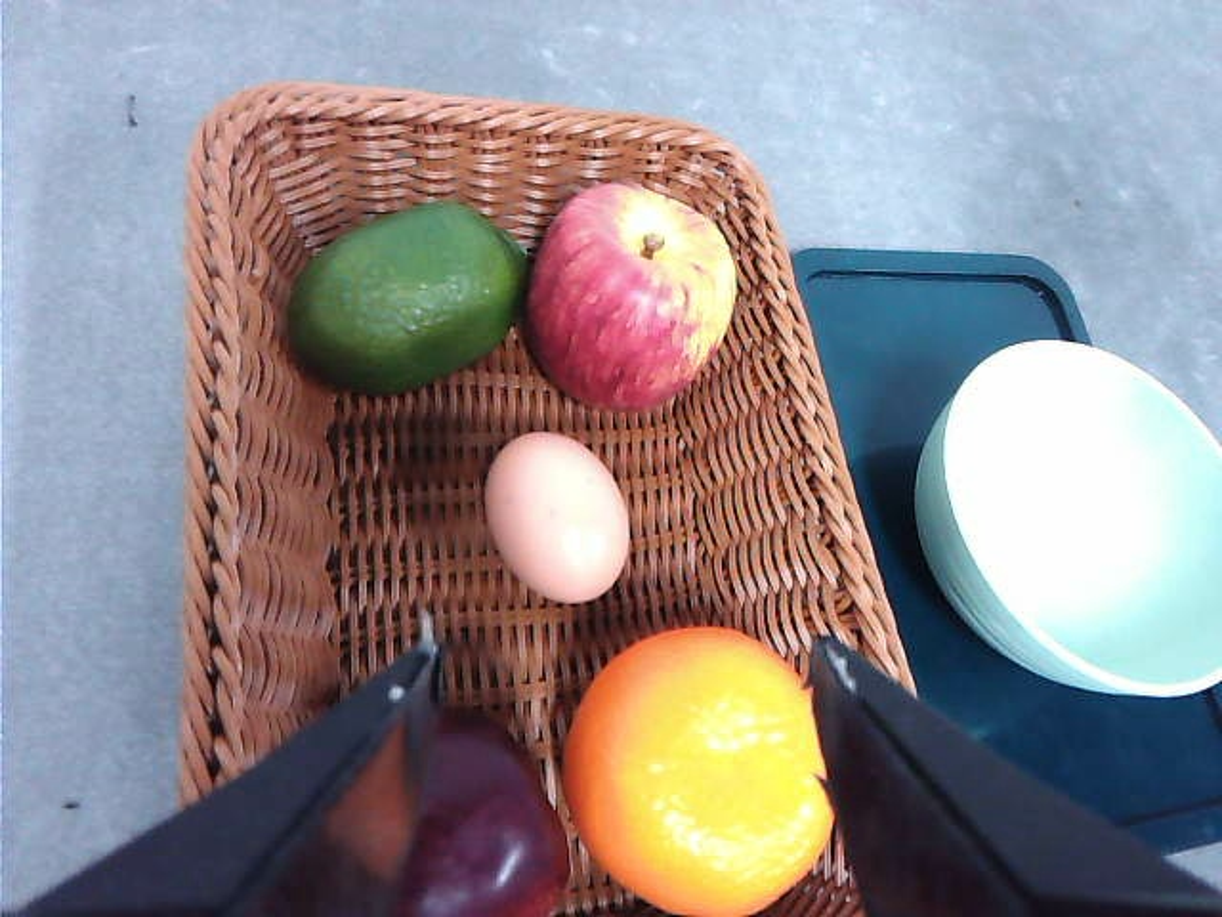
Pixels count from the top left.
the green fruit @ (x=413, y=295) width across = 52 millimeters.
